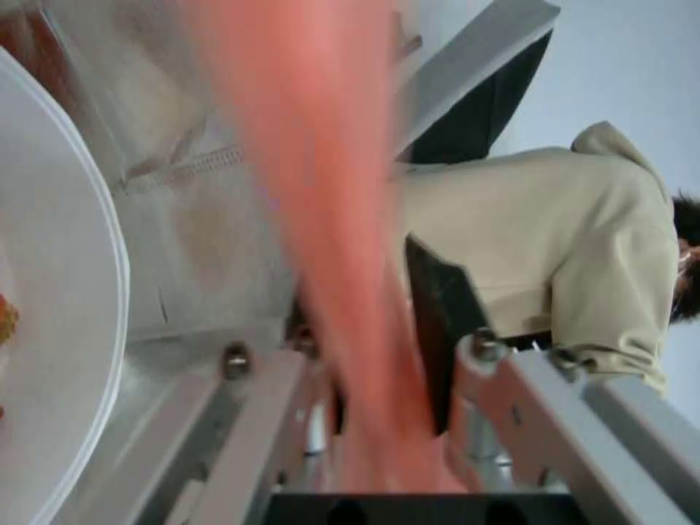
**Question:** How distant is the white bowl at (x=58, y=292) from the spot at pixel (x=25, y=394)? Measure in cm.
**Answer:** 5.8 cm

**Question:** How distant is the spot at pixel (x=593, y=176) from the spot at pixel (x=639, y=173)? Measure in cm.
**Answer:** 9.4 cm

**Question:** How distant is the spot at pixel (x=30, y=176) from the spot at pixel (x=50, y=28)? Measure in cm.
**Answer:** 7.6 cm

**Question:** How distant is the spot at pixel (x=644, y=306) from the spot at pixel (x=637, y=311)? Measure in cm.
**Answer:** 2.1 cm

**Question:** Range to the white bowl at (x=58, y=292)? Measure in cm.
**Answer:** 26.3 cm

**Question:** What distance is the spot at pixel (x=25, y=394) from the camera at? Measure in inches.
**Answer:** 10.0 in

